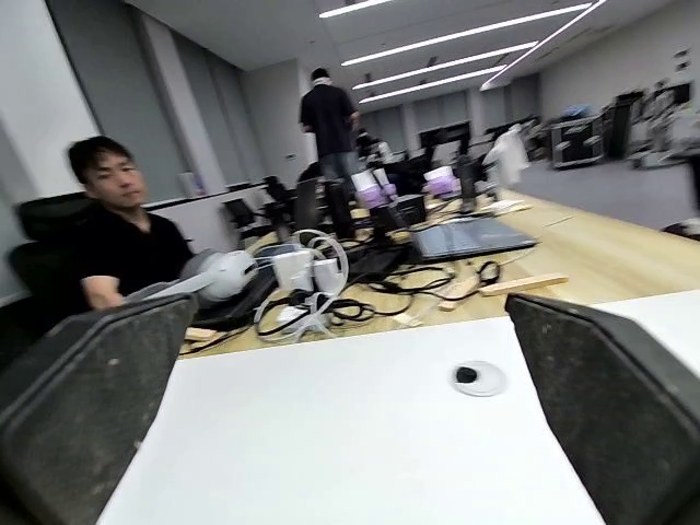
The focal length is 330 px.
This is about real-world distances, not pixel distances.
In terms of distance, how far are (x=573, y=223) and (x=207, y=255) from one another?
83.7 cm

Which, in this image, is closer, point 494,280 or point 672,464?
point 672,464

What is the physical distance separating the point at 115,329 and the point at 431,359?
1.231 ft

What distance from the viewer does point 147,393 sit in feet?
0.238

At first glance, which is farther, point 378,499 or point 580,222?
point 580,222

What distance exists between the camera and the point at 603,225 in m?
0.726

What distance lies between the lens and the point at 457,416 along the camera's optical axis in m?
0.313

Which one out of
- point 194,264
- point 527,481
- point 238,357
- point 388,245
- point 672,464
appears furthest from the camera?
point 388,245

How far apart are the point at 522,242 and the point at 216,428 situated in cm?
66.9

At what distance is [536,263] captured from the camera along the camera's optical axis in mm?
622

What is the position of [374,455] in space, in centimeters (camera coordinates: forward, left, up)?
(29.2, -2.1, -15.3)

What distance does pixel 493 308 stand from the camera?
502 mm

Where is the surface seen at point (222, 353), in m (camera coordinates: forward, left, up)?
(0.552, 0.212, -0.120)

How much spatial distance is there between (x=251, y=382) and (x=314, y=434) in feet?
0.476

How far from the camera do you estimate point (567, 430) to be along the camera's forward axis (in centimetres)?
6.9

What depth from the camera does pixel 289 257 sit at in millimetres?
647

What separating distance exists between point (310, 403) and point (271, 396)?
0.055 metres

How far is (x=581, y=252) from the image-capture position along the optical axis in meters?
0.627

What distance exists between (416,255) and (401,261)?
0.042 metres

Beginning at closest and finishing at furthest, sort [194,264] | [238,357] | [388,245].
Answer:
[238,357], [194,264], [388,245]

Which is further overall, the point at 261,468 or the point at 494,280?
the point at 494,280

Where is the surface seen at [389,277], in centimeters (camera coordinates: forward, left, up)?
(71.3, -8.6, 0.9)

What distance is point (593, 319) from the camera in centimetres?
6.4
